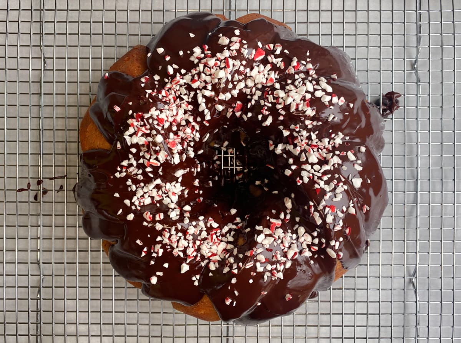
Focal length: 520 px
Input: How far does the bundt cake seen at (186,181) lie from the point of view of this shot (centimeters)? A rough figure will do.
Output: about 42 centimeters
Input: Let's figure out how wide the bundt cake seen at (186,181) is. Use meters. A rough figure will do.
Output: about 0.25 meters
